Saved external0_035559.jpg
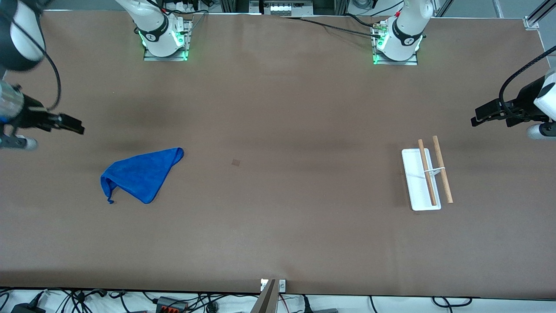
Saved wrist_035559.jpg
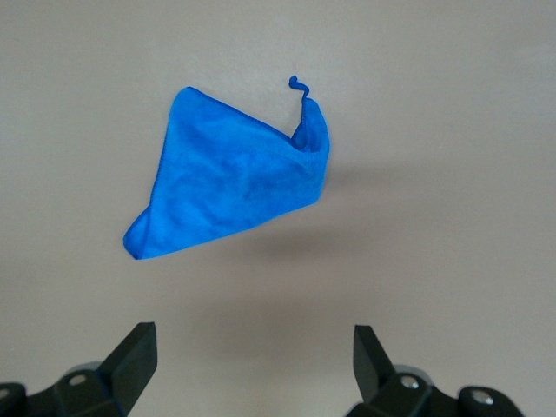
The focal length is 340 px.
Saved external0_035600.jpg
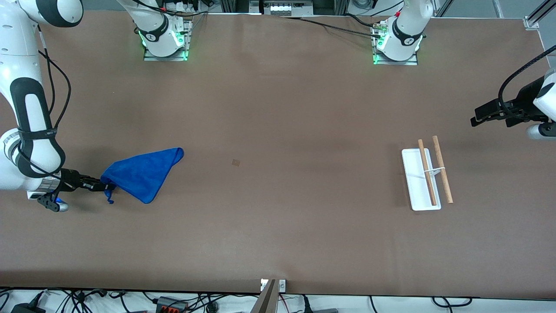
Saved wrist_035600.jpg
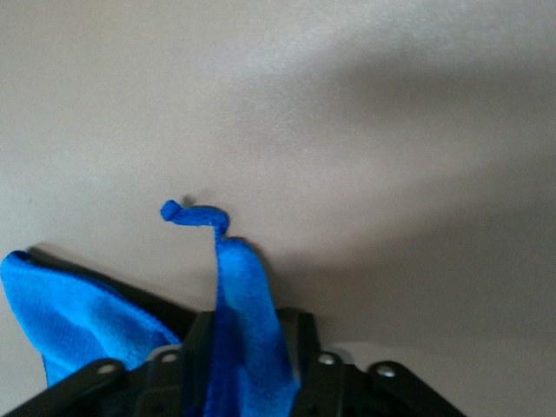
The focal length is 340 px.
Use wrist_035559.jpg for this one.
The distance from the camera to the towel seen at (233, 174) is four hundred forty-one millimetres.
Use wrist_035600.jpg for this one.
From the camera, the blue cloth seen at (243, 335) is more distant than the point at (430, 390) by forty-one millimetres.
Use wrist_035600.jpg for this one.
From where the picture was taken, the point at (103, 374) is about one hundred six millimetres away.
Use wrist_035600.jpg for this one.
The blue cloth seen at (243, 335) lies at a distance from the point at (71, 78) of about one hundred forty-two millimetres.
